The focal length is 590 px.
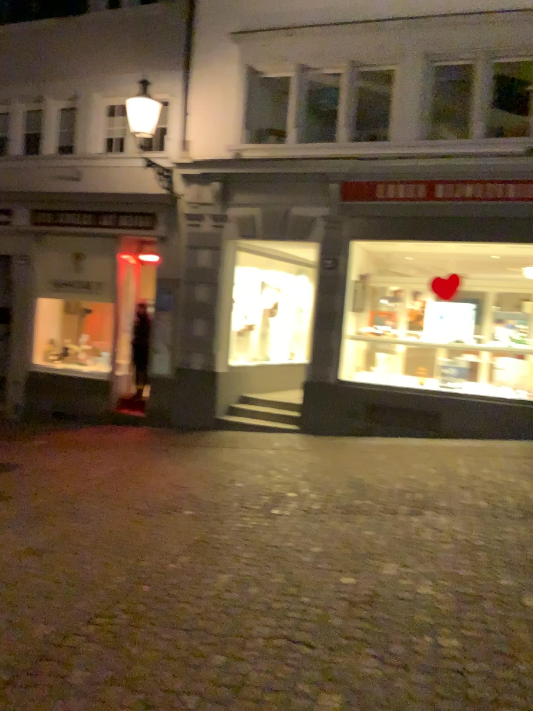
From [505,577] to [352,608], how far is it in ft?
3.24

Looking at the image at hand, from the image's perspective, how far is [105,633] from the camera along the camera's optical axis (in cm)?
281

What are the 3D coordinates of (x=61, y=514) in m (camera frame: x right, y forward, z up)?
(-1.60, 4.65, -1.30)

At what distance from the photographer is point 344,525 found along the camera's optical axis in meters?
4.34

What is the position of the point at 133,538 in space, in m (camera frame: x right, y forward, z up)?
(-0.92, 4.13, -1.33)

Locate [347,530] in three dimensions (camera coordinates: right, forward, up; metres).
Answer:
(0.58, 4.23, -1.30)

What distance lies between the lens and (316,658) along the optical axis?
253 cm

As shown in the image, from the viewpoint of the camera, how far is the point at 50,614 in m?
3.05

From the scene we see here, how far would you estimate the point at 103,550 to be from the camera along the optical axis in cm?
395

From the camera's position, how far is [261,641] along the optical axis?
2688 millimetres

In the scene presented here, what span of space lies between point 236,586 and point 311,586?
42 cm

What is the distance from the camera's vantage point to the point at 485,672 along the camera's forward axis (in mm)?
2375

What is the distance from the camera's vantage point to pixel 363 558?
12.2 feet

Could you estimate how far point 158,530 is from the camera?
427 centimetres
